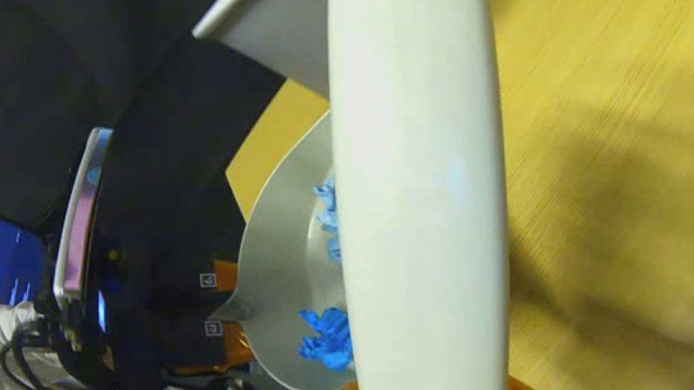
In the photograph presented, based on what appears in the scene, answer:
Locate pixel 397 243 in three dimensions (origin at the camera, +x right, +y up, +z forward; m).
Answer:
(0.010, -0.011, 0.080)

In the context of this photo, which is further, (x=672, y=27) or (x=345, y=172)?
(x=672, y=27)

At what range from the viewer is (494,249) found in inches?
3.09

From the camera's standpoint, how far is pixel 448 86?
77 millimetres

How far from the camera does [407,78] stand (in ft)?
0.257

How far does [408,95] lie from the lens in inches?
3.08

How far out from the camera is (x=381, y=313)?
0.082m

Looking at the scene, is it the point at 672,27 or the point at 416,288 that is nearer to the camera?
the point at 416,288

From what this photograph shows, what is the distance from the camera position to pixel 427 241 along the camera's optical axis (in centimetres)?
7.9

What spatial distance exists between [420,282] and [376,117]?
0.039 metres

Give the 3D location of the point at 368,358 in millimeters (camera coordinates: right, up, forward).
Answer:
(4, -41, 85)

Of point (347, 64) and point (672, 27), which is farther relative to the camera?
point (672, 27)

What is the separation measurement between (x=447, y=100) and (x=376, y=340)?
59 millimetres

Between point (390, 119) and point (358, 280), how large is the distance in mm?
38

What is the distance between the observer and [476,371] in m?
0.078

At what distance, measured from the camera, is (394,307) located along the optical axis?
0.266 feet

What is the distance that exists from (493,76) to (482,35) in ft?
0.035

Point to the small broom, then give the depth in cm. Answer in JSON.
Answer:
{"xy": [412, 198], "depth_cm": 7.9}
